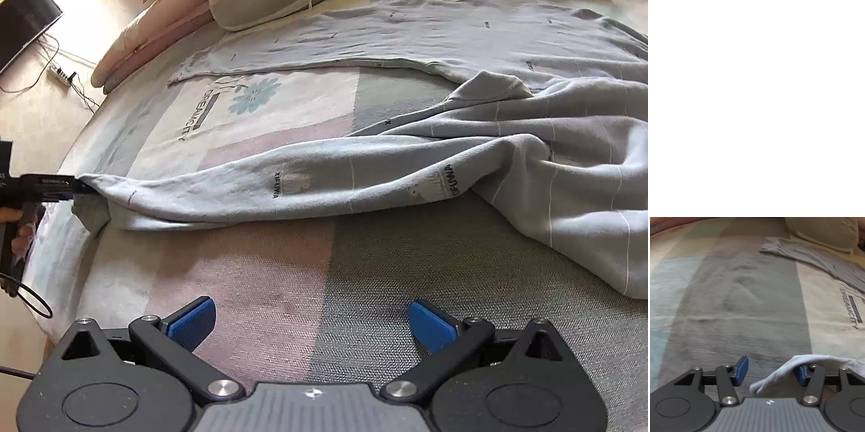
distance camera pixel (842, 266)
0.321 meters or so.
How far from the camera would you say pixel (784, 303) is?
Pixel (784, 303) sits about 0.237 meters away.
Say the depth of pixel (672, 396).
Estimated at 0.057 meters.
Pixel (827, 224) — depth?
It's 0.331 meters away.
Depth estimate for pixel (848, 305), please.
0.244 meters, roughly.
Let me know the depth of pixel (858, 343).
Roughly 0.198 meters from the viewpoint.
